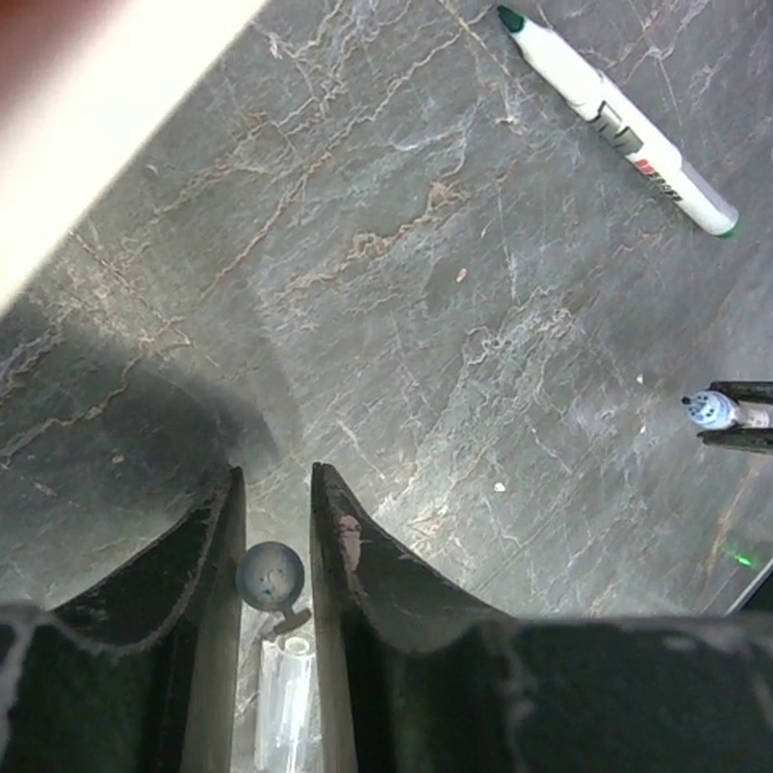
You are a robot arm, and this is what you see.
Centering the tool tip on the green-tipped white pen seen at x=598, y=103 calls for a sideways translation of 7.9 cm to the right.
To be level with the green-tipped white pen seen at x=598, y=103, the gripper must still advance 7.9 cm.
